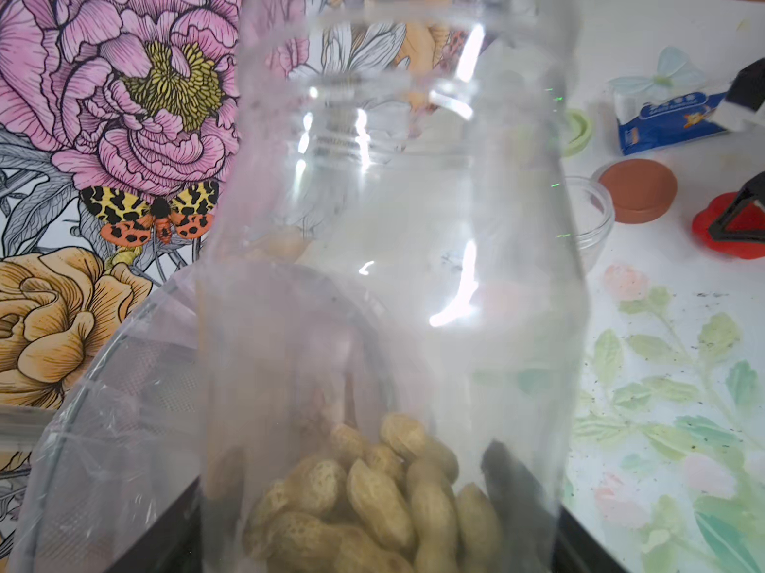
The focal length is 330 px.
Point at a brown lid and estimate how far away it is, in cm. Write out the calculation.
Position in the image: (638, 183)
Edge pixels: (629, 160), (654, 219)
Span in pixels = √((654 − 629)² + (219 − 160)²) = 64 px
True span ≈ 8.3 cm
Distance from the camera = focal length × true span / span in pixels = 330 × 8.3 / 64 = 42.8 cm
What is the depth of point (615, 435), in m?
0.340
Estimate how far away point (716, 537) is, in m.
0.286
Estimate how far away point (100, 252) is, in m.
0.426
